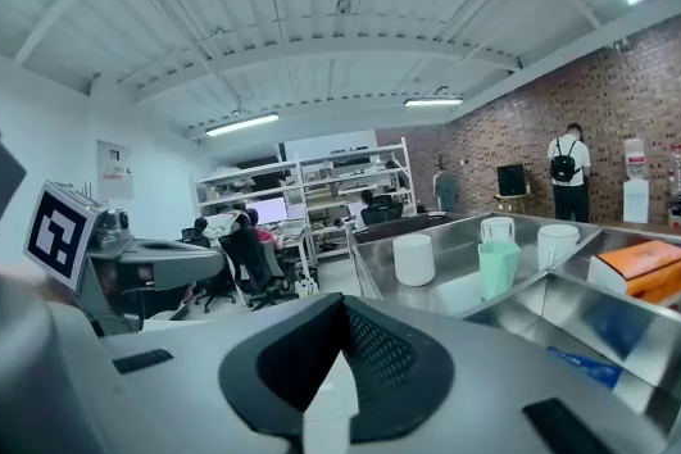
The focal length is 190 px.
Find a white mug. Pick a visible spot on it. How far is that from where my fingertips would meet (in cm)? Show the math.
Where the fingertips would meet: pixel (331, 291), depth ≈ 10.7 cm
White mug: pixel (414, 258), depth ≈ 36.6 cm
Ahead = object depth - fingertip depth = 36.6 - 10.7 = 25.9 cm
Right of the fingertips ≈ 15.1 cm
Down from the fingertips ≈ 6.3 cm
Total distance = √(ahead² + right² + down²) = √(25.9² + 15.1² + 6.3²) = 30.6 cm
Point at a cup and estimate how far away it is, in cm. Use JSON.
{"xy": [496, 267], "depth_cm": 24.7}
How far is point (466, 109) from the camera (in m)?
3.420
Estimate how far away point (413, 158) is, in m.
5.312
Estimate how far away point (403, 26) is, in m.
1.614
